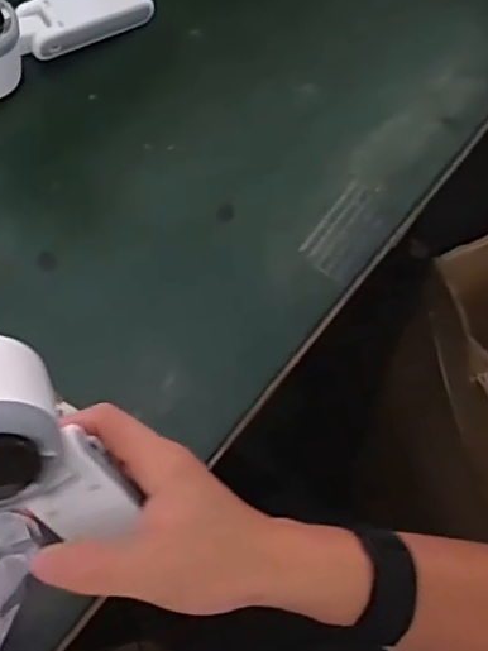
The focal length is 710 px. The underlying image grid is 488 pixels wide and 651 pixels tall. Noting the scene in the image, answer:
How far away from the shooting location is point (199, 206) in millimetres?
514

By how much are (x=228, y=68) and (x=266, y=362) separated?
24.1 centimetres

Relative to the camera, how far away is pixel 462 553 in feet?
1.279

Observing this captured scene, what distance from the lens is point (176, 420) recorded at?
0.457 meters

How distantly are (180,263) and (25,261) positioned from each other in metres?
0.108

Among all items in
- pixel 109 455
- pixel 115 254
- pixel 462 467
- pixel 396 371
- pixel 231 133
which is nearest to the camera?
pixel 109 455

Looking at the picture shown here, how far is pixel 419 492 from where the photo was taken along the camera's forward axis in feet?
2.706

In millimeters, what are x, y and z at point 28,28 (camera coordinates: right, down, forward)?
(-160, -220, 514)

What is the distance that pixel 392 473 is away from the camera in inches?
34.24

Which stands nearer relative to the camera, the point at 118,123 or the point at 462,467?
the point at 118,123

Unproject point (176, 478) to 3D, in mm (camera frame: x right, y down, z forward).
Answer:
(-33, 73, 333)

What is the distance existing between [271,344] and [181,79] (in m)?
0.228

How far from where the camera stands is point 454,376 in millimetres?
691

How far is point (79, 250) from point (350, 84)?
0.785 feet

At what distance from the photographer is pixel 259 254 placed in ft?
1.667

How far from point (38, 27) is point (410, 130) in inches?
11.25

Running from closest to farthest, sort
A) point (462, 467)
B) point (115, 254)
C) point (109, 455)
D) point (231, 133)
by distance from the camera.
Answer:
1. point (109, 455)
2. point (115, 254)
3. point (231, 133)
4. point (462, 467)

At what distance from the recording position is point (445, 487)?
0.772 m

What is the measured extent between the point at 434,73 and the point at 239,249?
0.658 feet

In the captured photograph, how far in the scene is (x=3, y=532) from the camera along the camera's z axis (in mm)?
326

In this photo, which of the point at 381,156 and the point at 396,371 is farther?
the point at 396,371

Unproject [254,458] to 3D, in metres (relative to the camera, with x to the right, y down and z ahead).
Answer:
(0.010, 0.139, 0.741)

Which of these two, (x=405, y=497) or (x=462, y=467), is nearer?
(x=462, y=467)
